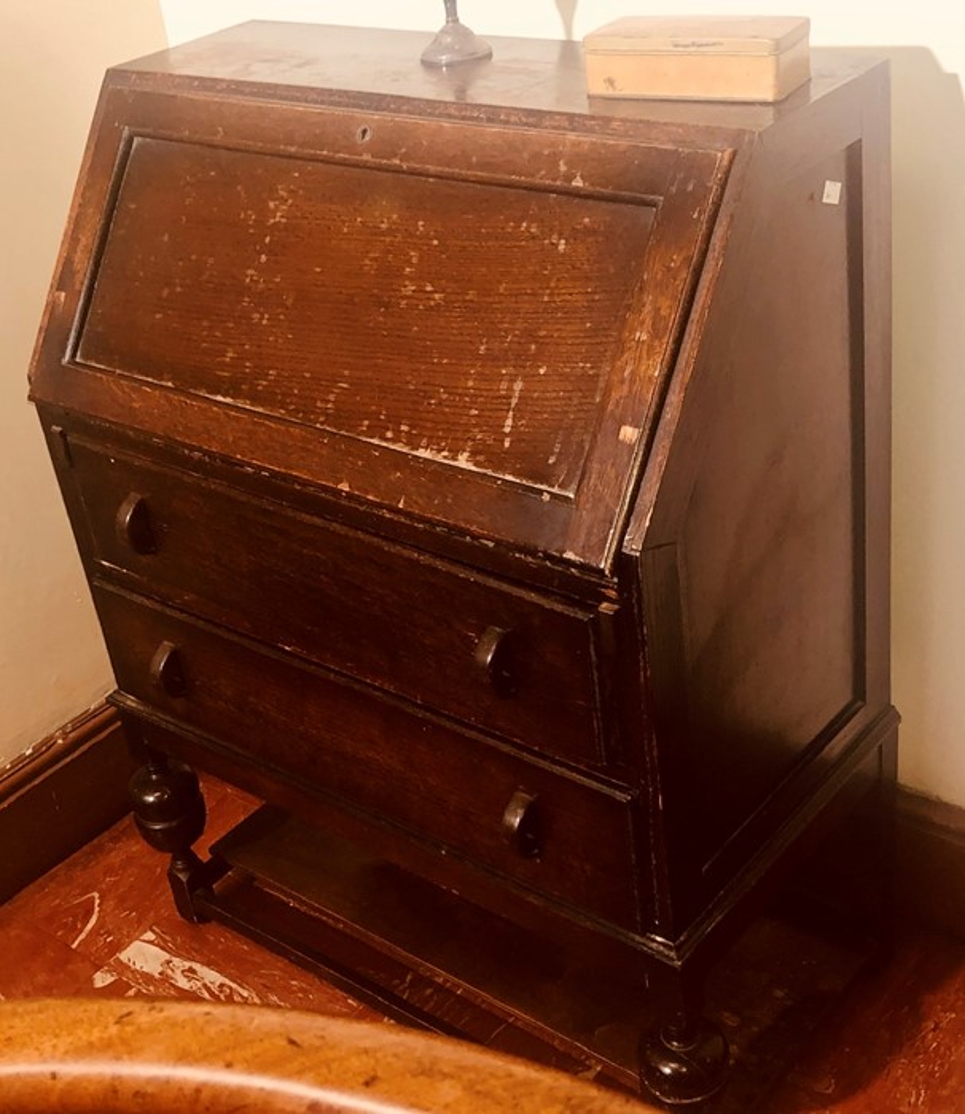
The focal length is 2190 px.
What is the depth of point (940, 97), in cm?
216.1
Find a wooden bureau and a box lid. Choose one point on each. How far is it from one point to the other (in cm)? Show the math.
Wooden bureau: at (486, 508), depth: about 194.4 cm
Box lid: at (698, 35), depth: about 196.2 cm
Difference in the image plane: about 46.5 cm
Depth difference = 196.2 - 194.4 = 1.8 cm
Total distance = sqrt(difference in the image plane^2 + depth difference^2) = sqrt(46.5^2 + 1.8^2) = 46.5 cm
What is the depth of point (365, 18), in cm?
254.6
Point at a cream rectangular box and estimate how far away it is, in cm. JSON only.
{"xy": [699, 58], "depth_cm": 195.2}
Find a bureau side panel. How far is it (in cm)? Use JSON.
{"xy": [774, 513], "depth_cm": 205.2}
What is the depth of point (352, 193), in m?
2.091
